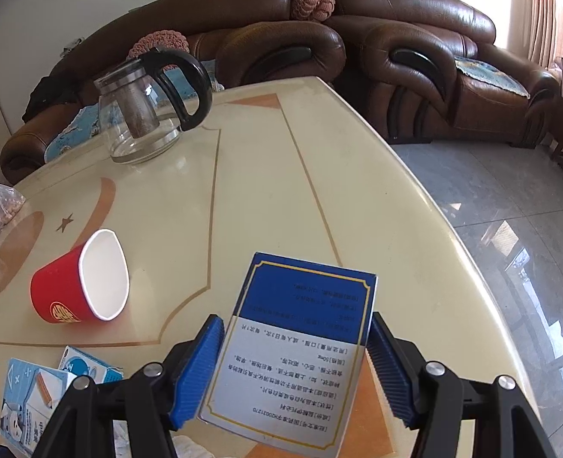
Input: Camera distance of the blue box seen at (x=296, y=351)? Reply in plain English.
Output: Roughly 97 mm.
Input: Pixel (x=221, y=78) is how far from the camera? Reply in plain English.
Output: Approximately 868 mm.
Input: In three-dimensional space, how far apart are the blue box seen at (x=296, y=351) and pixel (x=244, y=103)? Reply in plain English.
Output: Somewhere around 468 mm.
Input: How long would a straight line from pixel (x=221, y=78) to pixel (x=308, y=225) be? Reply in plain English.
Output: Around 898 mm.
Input: Depth estimate for pixel (x=209, y=409), please. Reply in plain English.
Output: 87 mm or so.
Input: what is distance of pixel (x=130, y=170) to the camera
Reply in plain English.
Output: I'd estimate 345 mm.
